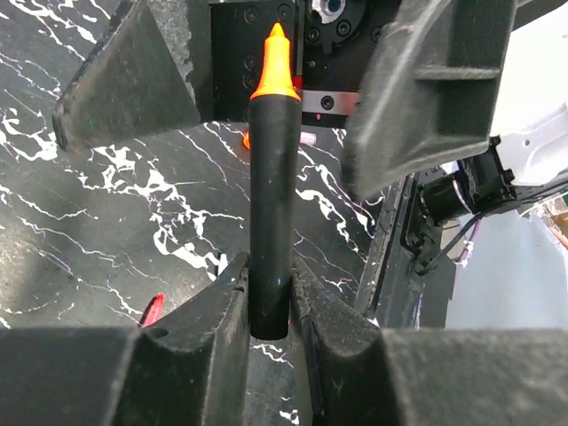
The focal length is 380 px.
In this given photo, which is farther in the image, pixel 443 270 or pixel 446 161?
pixel 443 270

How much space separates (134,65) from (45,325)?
196 millimetres

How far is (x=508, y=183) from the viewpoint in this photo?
17.94 inches

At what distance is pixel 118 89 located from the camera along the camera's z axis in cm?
12.0

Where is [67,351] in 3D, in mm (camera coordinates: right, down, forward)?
(-19, 12, 32)

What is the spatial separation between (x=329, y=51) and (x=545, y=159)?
1.232ft

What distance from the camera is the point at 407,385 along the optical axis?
31 millimetres

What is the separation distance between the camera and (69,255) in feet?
0.862

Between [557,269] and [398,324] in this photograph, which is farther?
[557,269]

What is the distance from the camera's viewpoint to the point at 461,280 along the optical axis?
1.864 feet

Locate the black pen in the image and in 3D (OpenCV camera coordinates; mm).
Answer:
(273, 204), at (-3, -2, 115)

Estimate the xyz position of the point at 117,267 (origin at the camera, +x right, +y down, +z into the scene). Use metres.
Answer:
(-0.123, 0.040, 0.279)

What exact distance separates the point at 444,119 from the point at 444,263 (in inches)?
19.00

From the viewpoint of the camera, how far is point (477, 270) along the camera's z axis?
610 millimetres

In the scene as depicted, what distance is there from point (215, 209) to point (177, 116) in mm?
204

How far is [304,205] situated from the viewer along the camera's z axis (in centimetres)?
42.4

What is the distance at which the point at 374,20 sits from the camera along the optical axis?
0.148 m

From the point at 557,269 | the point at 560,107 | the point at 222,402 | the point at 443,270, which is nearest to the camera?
the point at 222,402
